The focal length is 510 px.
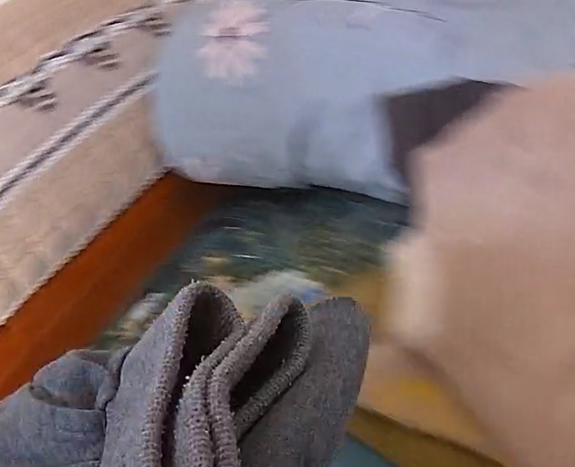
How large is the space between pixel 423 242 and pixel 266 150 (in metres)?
0.40

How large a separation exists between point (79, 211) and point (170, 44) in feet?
1.24

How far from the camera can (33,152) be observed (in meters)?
0.77

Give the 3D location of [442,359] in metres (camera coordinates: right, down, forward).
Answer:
(0.102, 0.074, 0.307)

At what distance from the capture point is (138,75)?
0.93 metres

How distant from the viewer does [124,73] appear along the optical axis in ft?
3.00

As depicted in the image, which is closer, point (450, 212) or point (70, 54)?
point (450, 212)

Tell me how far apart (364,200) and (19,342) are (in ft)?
1.95

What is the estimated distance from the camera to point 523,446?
0.24 metres

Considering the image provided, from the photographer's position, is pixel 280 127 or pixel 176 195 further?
pixel 176 195

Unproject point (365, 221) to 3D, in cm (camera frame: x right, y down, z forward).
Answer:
(10.8, -1.9, 69.5)

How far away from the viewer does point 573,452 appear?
8.50 inches

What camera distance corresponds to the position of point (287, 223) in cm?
81.8

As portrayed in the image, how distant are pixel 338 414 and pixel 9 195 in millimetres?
768

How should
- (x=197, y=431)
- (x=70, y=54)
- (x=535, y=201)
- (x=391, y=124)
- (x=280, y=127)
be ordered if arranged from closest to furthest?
1. (x=197, y=431)
2. (x=535, y=201)
3. (x=391, y=124)
4. (x=280, y=127)
5. (x=70, y=54)

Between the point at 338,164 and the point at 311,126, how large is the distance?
6.8 cm

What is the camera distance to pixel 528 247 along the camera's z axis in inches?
13.11

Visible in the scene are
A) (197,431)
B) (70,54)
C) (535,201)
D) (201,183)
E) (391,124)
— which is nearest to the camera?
(197,431)

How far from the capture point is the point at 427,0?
2.369 feet

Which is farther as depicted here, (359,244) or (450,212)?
(359,244)

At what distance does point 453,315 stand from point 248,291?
1.349ft

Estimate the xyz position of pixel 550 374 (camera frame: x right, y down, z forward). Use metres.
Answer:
(0.153, 0.066, 0.253)

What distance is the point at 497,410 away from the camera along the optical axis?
26.0cm
